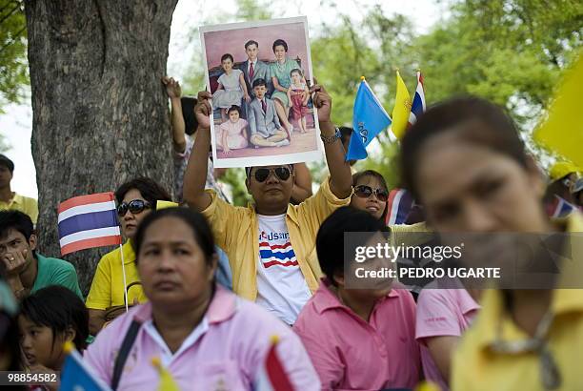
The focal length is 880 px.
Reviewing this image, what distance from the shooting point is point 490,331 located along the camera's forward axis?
1.82 metres

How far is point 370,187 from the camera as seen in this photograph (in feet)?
19.9

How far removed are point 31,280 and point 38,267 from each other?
3.9 inches

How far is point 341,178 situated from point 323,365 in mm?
1644

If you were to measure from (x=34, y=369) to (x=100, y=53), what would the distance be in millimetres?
3078

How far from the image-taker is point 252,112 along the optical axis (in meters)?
5.62

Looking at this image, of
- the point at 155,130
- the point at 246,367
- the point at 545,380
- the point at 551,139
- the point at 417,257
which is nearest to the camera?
the point at 545,380

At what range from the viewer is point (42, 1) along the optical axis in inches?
267

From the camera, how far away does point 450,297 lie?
159 inches

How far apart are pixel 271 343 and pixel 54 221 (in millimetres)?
4376

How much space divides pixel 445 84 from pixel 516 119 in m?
3.73

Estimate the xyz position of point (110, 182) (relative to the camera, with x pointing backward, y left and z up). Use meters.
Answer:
(-6.72, 1.38, 0.10)

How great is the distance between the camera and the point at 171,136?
7098mm

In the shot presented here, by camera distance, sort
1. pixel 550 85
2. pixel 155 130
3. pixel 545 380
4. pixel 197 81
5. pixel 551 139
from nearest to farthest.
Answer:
pixel 545 380 → pixel 551 139 → pixel 155 130 → pixel 550 85 → pixel 197 81

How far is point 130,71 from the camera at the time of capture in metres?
6.84

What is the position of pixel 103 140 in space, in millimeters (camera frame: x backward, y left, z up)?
(-6738, 1446, 421)

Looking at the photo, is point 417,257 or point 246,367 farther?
point 417,257

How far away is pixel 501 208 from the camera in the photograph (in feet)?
5.58

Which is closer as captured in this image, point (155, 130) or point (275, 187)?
point (275, 187)

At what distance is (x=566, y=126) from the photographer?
258 centimetres

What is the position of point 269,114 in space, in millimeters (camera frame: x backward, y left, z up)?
(-5613, 143, 515)

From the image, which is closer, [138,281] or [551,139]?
[551,139]

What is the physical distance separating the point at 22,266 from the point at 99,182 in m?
1.13
